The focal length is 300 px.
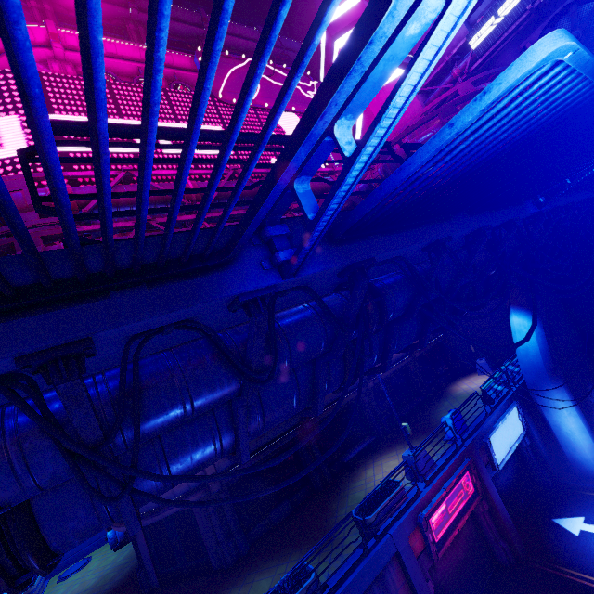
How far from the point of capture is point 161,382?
3061 millimetres

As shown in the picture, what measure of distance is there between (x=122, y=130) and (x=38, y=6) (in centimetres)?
2431

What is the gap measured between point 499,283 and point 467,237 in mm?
4360

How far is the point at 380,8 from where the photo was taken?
1013mm

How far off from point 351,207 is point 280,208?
587 inches

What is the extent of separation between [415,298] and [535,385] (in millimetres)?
14859

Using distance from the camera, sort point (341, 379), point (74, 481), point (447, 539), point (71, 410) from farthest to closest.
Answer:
1. point (447, 539)
2. point (341, 379)
3. point (74, 481)
4. point (71, 410)

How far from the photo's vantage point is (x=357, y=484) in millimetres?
14180

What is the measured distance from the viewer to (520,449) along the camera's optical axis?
15547 mm

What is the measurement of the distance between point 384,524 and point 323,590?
2.77 metres

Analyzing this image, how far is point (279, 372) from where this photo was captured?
3.99 m

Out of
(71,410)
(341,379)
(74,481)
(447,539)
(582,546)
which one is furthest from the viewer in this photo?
(582,546)

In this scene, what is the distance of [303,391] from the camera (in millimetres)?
5043

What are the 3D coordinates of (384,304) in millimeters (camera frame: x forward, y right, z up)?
(4926, 1455, -131)

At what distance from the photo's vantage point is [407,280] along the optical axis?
5602 millimetres

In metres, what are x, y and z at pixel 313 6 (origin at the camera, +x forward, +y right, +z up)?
(25.81, 1.41, 25.29)

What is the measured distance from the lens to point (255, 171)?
1639cm

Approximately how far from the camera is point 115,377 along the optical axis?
2.97 metres

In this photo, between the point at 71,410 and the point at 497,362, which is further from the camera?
the point at 497,362

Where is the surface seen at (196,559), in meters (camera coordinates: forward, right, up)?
(12.73, -4.32, -11.24)

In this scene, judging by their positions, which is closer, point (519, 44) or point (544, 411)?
point (544, 411)

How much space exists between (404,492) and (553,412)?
962cm

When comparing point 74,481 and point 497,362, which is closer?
point 74,481
